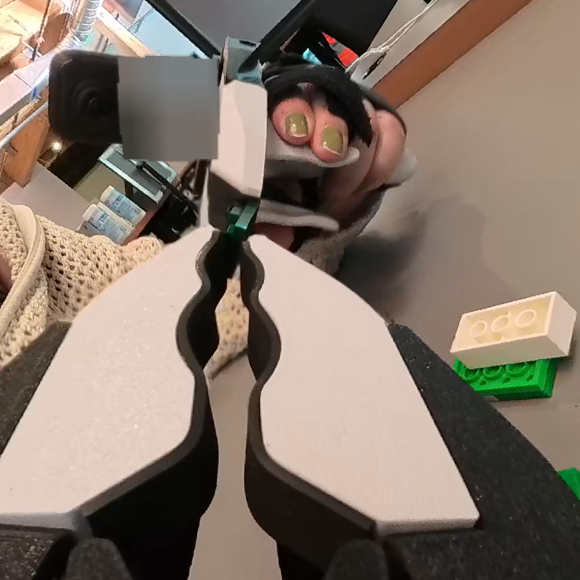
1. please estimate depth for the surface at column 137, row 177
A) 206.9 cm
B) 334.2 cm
A
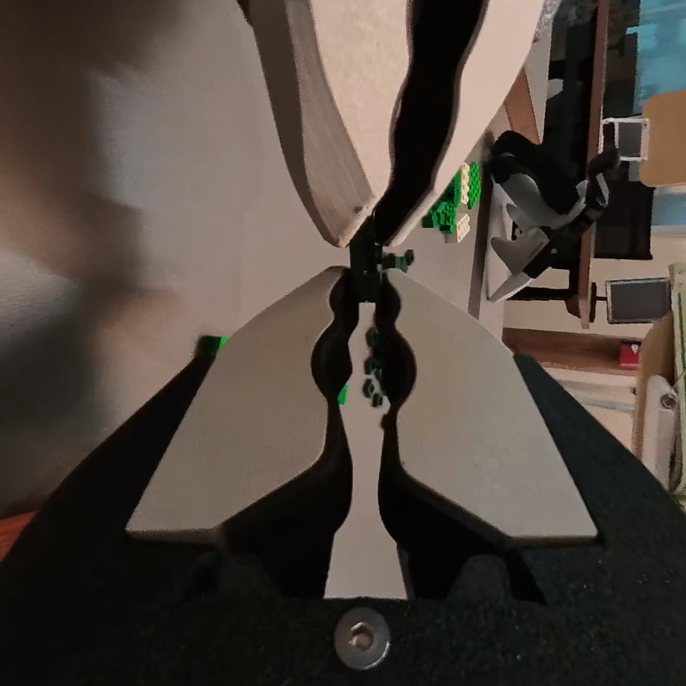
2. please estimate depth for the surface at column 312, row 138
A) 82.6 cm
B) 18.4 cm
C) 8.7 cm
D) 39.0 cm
C
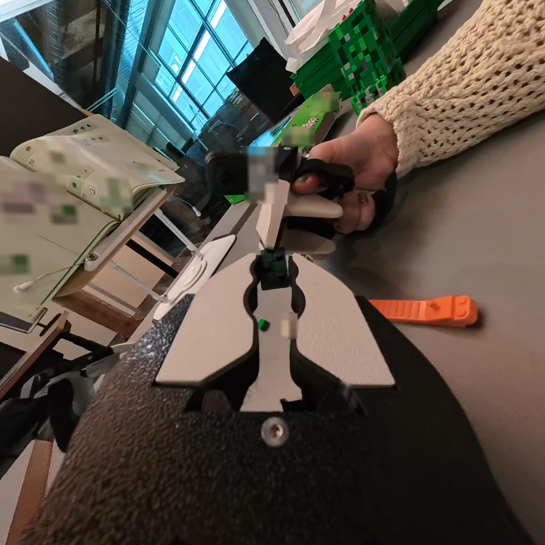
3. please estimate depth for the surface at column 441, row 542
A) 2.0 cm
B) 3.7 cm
B
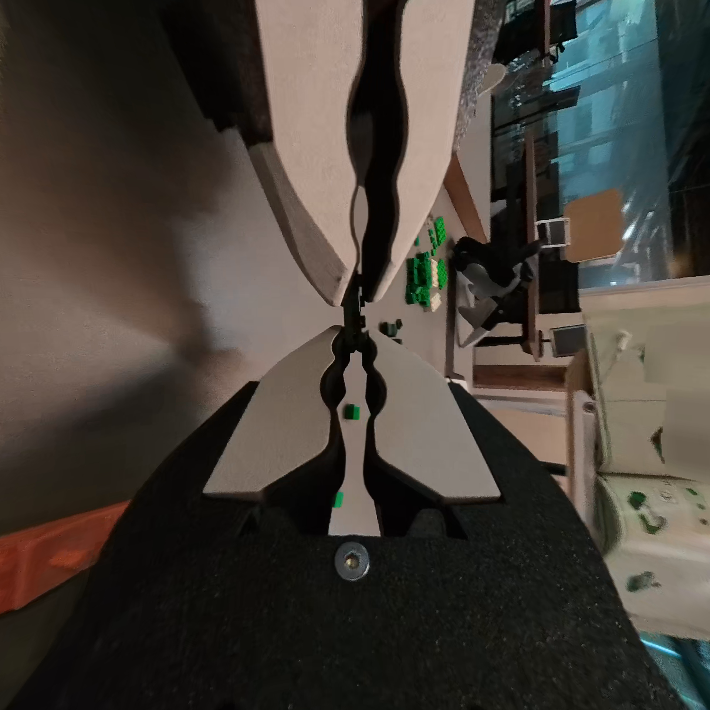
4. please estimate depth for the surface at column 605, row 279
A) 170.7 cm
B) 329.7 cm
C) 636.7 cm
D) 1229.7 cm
B
